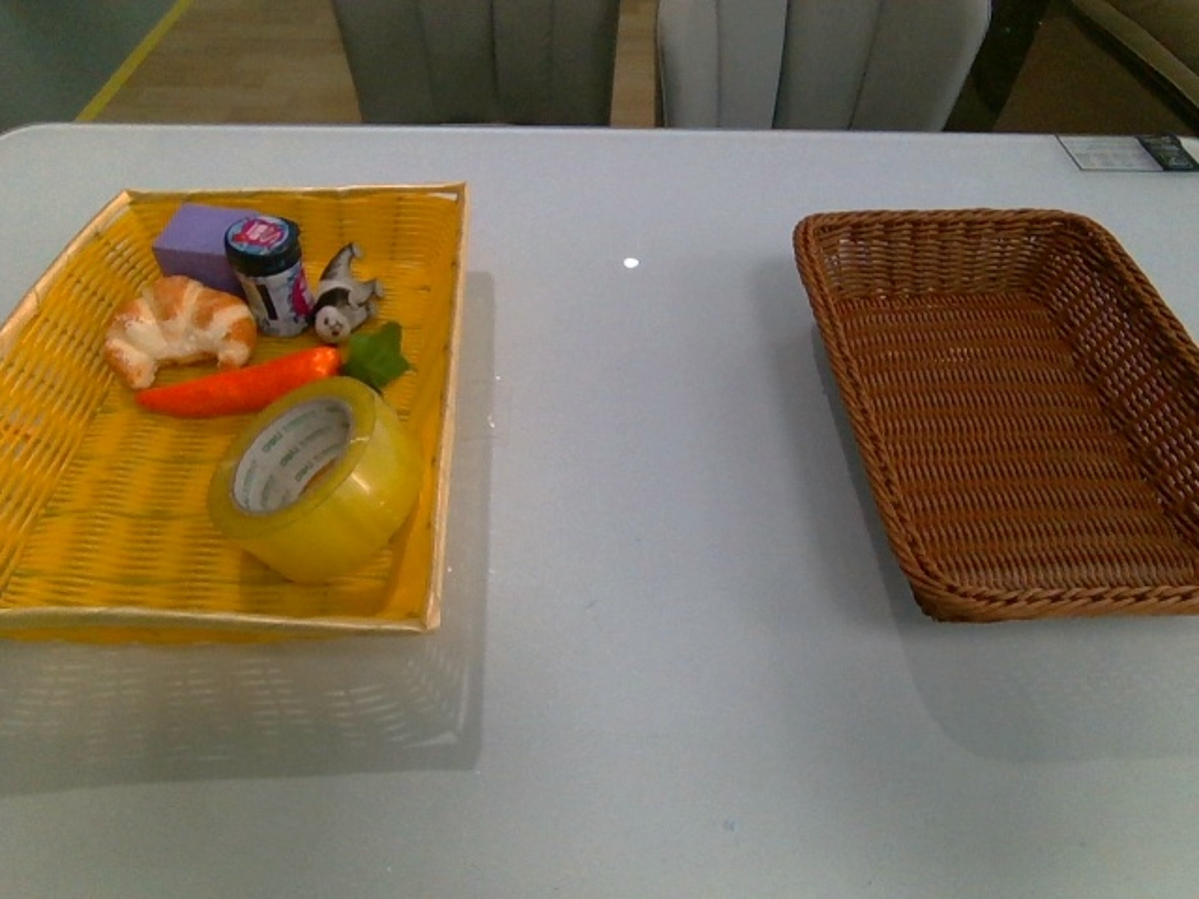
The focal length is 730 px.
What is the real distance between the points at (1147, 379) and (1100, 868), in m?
0.33
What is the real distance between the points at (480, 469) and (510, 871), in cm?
25.9
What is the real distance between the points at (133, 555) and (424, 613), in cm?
22.5
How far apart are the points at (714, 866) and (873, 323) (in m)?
0.41
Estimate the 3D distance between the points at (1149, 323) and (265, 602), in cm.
62.5
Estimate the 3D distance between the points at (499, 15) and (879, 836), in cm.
136.9
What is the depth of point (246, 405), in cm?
48.3
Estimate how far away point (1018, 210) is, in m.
0.58
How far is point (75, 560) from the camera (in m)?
0.45
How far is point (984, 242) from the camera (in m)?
0.60
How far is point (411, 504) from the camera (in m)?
0.42
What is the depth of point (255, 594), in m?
0.43
